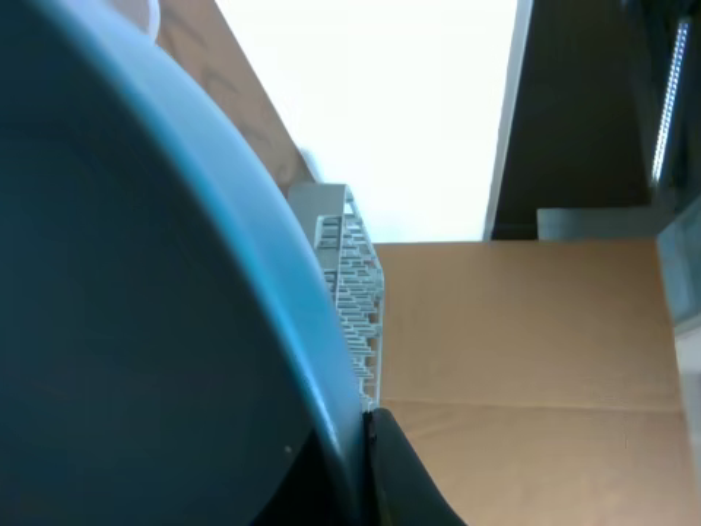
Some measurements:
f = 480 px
Out of point (397,60) and point (165,29), which is closer in? Reply in plain English.
Point (165,29) is nearer.
Out of point (541,168) and point (503,395), which is closer in? Reply in plain English.
Point (503,395) is nearer.
Out of point (414,224) and point (343,459), which is closer in? Reply in plain English.
Point (343,459) is nearer.
What is the Euclidean distance between point (541,168) and point (414,224) in mm? Reply in plain English.
Straight line: 1405 mm.
what depth is point (640,154) at
(Unit: mm) Reply in plain English.
Its depth is about 2227 mm.
